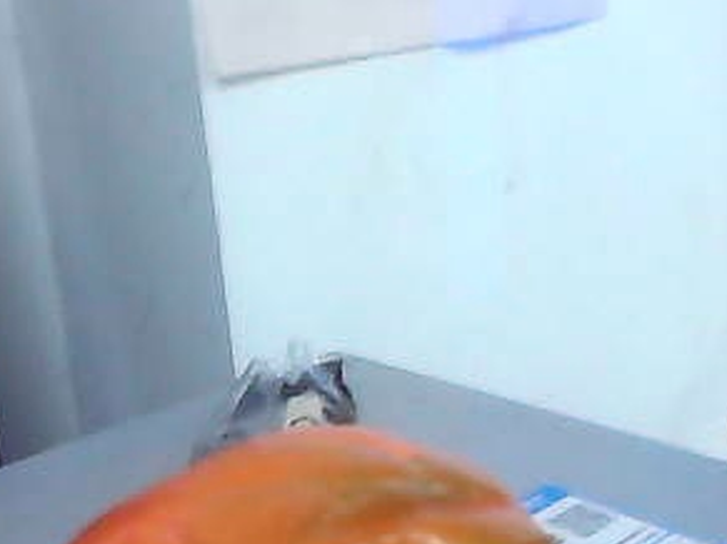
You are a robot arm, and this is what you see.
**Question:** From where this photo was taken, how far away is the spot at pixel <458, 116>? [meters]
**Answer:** 0.629 m or so.

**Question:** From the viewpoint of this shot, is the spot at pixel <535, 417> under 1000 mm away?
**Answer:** yep

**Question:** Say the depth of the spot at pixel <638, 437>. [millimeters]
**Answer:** Somewhere near 376 mm.

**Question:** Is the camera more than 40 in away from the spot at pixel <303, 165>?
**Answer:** nope

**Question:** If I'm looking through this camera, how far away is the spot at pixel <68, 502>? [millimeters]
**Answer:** The camera is 362 mm from the spot at pixel <68, 502>.

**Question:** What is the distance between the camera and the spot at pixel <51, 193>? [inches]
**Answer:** 26.8 in or so.

